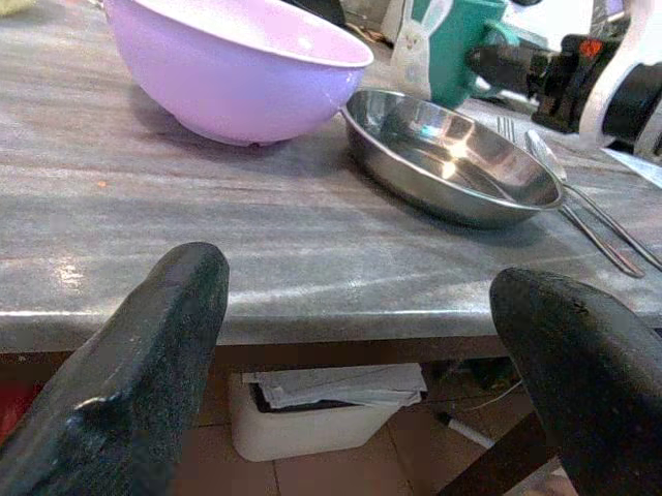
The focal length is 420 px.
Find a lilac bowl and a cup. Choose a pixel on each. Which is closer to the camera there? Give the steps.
Lilac bowl: pixel (246, 71), depth: about 18.0 cm
Cup: pixel (440, 30), depth: about 33.1 cm
Depths: 18.0 < 33.1
Closer: lilac bowl
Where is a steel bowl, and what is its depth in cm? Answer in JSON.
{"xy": [430, 154], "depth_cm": 30.4}
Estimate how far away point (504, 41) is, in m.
0.31
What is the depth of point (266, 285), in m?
0.16
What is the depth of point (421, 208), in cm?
24.1
